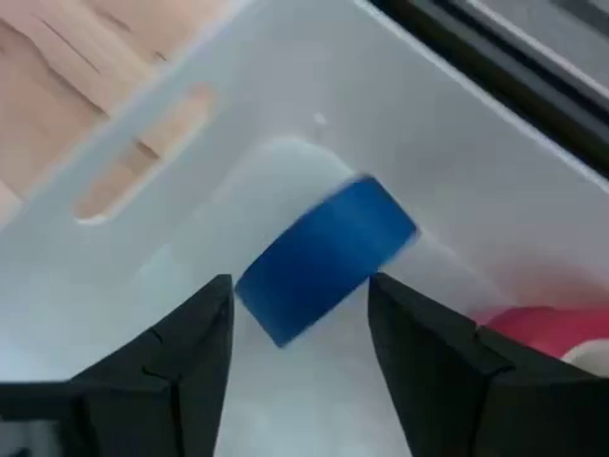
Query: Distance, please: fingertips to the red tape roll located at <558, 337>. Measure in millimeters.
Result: 80 millimeters.
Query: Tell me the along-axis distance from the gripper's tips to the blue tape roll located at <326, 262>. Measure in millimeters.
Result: 6 millimeters.
